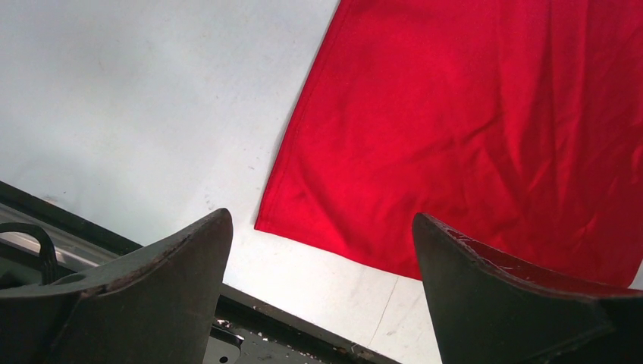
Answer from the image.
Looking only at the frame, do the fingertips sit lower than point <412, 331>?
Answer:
No.
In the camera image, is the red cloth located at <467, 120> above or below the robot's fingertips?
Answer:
The red cloth located at <467, 120> appears above the robot's fingertips in the camera image.
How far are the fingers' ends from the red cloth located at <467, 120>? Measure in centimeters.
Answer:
Around 17.7 centimeters to the red cloth located at <467, 120>.
